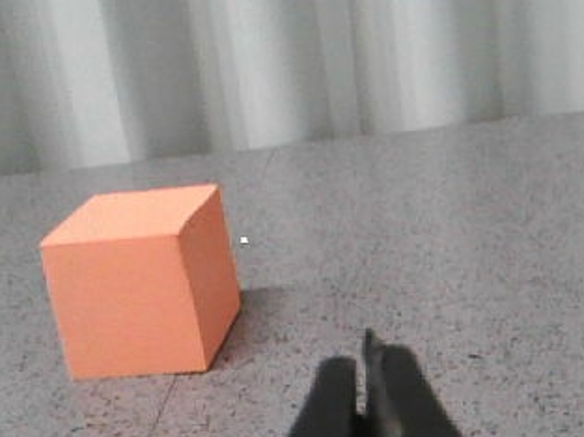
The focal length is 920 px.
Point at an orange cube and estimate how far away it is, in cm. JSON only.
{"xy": [139, 266], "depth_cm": 37.3}
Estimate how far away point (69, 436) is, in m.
0.349
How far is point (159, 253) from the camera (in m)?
0.371
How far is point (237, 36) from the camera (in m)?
0.698
